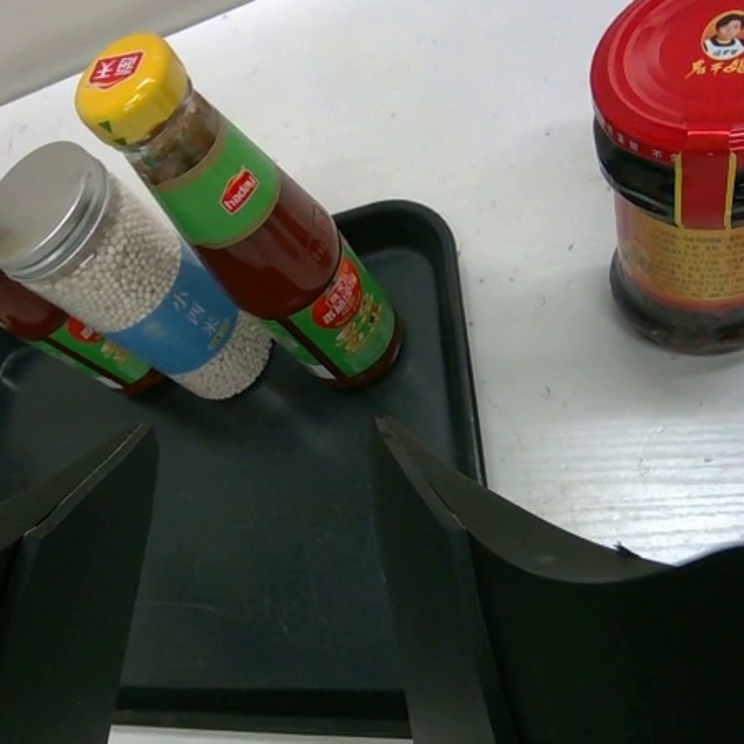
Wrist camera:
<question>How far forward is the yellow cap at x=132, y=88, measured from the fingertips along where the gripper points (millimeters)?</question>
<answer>90 mm.</answer>
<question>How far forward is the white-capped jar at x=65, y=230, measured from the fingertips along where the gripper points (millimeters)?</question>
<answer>108 mm.</answer>
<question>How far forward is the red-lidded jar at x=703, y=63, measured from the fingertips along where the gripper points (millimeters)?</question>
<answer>81 mm.</answer>
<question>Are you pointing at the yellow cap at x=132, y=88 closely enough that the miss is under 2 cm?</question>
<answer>Nope.</answer>
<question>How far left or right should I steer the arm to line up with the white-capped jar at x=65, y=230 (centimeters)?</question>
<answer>7.5 cm left.</answer>
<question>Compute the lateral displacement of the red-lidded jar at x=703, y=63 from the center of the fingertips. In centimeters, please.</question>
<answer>11.3 cm right.</answer>
